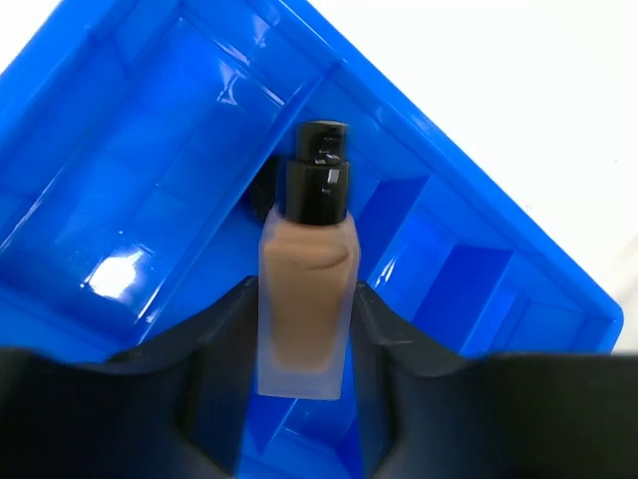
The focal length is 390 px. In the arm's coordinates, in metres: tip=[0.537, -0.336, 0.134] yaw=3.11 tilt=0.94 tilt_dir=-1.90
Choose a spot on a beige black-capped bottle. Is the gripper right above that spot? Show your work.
Beige black-capped bottle: pixel (307, 299)
Spot straight below the gripper: (303, 286)
Gap right in the image ~ -0.004 m
Gap up in the image ~ -0.002 m
Image right, in the arm's axes = (cos(yaw), sin(yaw)) = (cos(3.11), sin(3.11)) = (-1.000, 0.032)
Image up, in the arm's axes = (-sin(yaw), cos(yaw)) = (-0.032, -1.000)
Move = gap right * image right + gap up * image up = -0.004 * (-1.000, 0.032) + (-0.002) * (-0.032, -1.000) = (0.004, 0.002) m
New position = tip + move = (0.537, -0.336) + (0.004, 0.002) = (0.541, -0.334) m
Length of the move = sqrt(0.004**2 + 0.002**2) = 0.004 m
Lined up (within 0.02 m)? 0.004 < 0.02, so yes
